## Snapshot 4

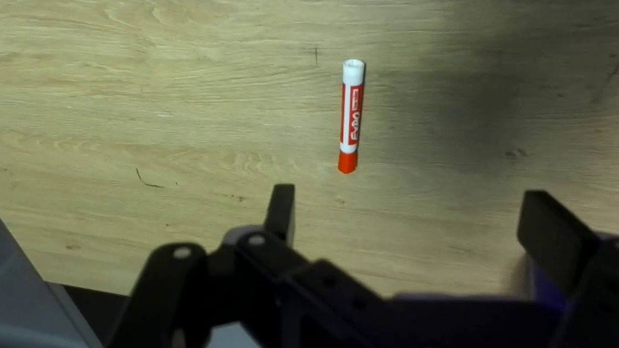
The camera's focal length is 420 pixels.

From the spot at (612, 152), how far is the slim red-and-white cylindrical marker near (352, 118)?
approximately 225 mm
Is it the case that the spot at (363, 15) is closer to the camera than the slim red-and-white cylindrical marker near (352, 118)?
yep
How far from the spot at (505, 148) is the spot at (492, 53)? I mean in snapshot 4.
approximately 93 mm
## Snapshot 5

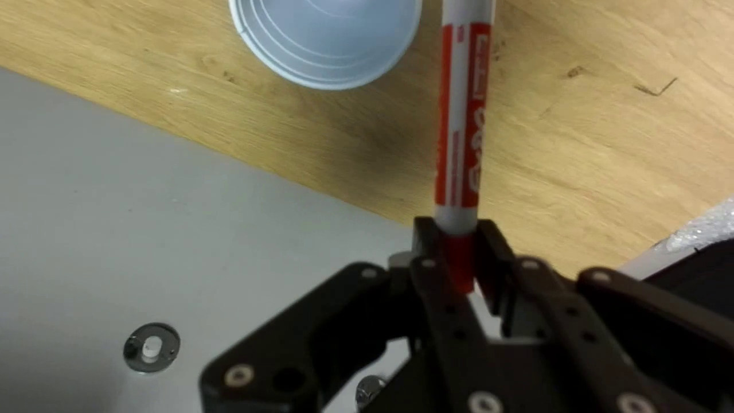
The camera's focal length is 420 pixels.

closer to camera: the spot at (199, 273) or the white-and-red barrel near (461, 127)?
the white-and-red barrel near (461, 127)
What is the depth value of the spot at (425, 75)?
approximately 369 mm
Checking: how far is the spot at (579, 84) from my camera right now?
approximately 362 mm
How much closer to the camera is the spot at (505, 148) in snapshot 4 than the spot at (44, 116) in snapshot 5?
241 mm
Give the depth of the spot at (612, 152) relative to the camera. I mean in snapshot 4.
approximately 355 mm
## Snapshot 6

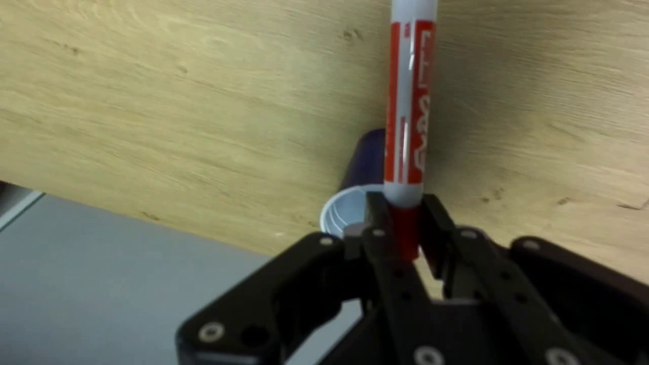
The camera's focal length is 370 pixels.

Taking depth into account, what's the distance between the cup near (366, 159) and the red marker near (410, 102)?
approximately 213 mm
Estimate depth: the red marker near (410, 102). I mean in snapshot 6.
approximately 144 mm
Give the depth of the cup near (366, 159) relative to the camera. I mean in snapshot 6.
approximately 356 mm
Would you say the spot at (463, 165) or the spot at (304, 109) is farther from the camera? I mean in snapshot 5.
the spot at (304, 109)
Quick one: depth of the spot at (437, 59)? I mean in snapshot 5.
approximately 358 mm
